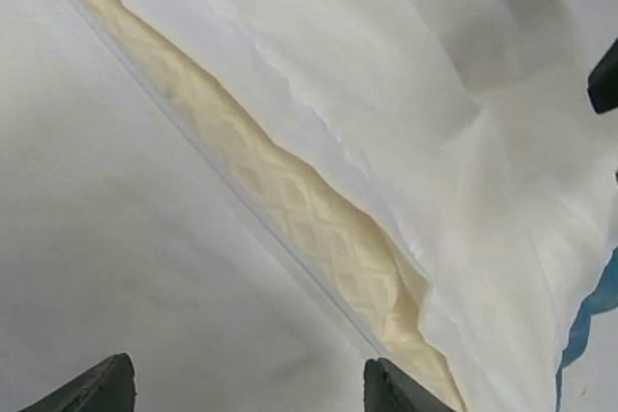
to reach the pillow strip at (x=309, y=219) do the jaws go right? (Y/N)
Y.

What's the forward offset of the pillow strip at (x=309, y=219) from the fingertips along the tool axis? Roughly is fine.
About 9 cm.

